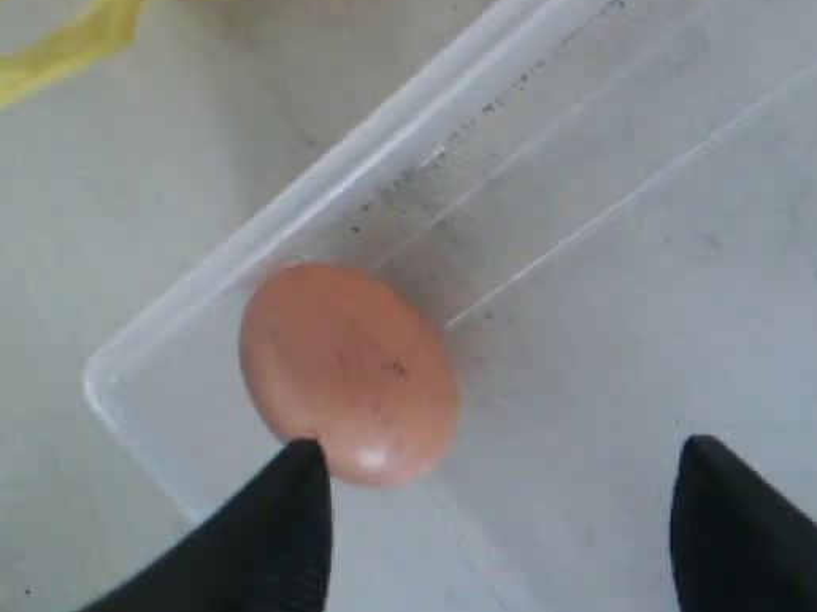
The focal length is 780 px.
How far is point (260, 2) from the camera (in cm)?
19.1
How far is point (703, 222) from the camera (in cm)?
18.4
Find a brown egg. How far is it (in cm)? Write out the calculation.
Position in the image: (346, 367)
Endpoints: (249, 304), (450, 442)
Span in pixels = sqrt((450 - 249)^2 + (442 - 304)^2) = 244 px
Physical span ≈ 5.5 cm
Depth = focal length * physical span / span in pixels = 780 * 5.5 / 244 = 17.6 cm
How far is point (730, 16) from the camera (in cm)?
17.1
